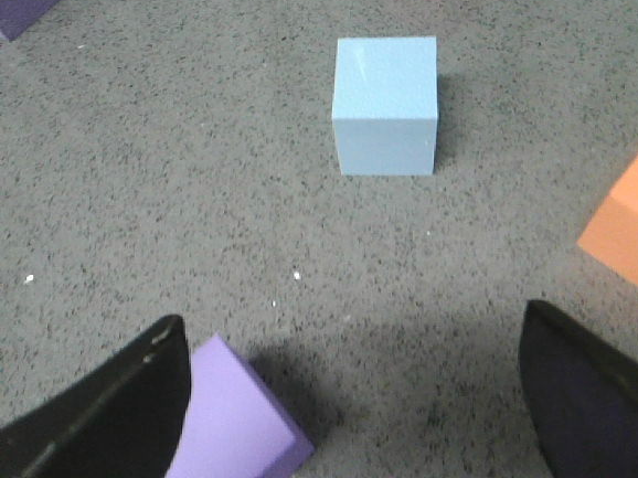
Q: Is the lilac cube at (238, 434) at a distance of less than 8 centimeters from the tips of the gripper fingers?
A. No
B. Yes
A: A.
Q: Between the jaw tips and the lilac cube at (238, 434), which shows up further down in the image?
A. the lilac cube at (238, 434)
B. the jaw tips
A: A.
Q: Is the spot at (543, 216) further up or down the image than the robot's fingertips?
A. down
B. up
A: B.
